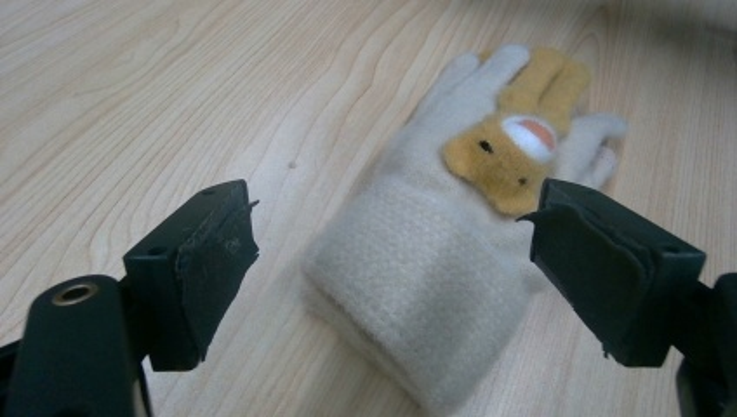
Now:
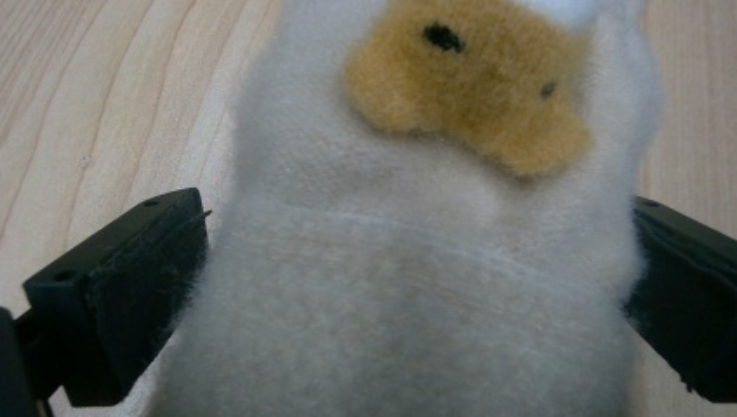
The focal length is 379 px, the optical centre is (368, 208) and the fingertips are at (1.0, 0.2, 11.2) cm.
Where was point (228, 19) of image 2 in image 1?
[379, 110]
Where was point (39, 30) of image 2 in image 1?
[276, 90]
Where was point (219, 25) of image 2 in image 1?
[373, 111]
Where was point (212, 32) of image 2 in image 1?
[369, 114]
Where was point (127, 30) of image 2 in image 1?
[322, 102]
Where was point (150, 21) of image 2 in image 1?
[335, 100]
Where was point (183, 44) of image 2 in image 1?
[352, 116]
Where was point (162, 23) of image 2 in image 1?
[341, 103]
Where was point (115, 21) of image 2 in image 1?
[316, 96]
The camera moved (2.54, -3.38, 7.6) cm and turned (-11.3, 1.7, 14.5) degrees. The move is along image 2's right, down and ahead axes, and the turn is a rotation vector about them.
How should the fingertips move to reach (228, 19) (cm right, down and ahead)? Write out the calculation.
Match in image 1: (379, 110)
Lens distortion: small
Corrected for the turn = (379, 110) rotated by (11.3, -1.7, -14.5) degrees = (332, 27)
Disparity in x = 332 - 228 = 104 px
Pixels from centre = 332 - 368 = -36 px
Depth = (focal length × move right - pixels from centre × move ahead) / disparity = (379 × 2.54 - (-36) × 7.6) / 104 = (962.66 - (-273.6)) / 104 = 1236.26 / 104 = 11.9 cm
Right of the camera = (x - centre x) × depth / focal length = (228 - 368) × 11.9 / 379 = -4.4 cm
Down from the camera = (y - centre y) × depth / focal length = (19 - 208) × 11.9 / 379 = -5.9 cm
Offset = (right, down, depth) - fingertips = (-4.4, -5.9, 11.9) - (1.0, 0.2, 11.2) = (-5.4, -6.1, 0.7) cm
If I closed now, would that point be between the fingertips? no
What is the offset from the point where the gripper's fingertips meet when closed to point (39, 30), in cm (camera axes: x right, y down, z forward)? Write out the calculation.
Match in image 1: (276, 90)
Lens distortion: small
Corrected for the turn = (276, 90) rotated by (11.3, -1.7, -14.5) degrees = (217, 33)
Disparity in x = 217 - 39 = 178 px
Pixels from centre = 217 - 368 = -151 px
Depth = (focal length × move right - pixels from centre × move ahead) / disparity = (379 × 2.54 - (-151) × 7.6) / 178 = (962.66 - (-1147.6)) / 178 = 2110.26 / 178 = 11.9 cm
Right of the camera ≈ -10.5 cm
Down from the camera ≈ -5.7 cm
Offset = (right, down, depth) - fingertips = (-10.5, -5.7, 11.9) - (1.0, 0.2, 11.2) = (-11.5, -5.9, 0.7) cm
If I closed now, would that point be between the fingertips? no
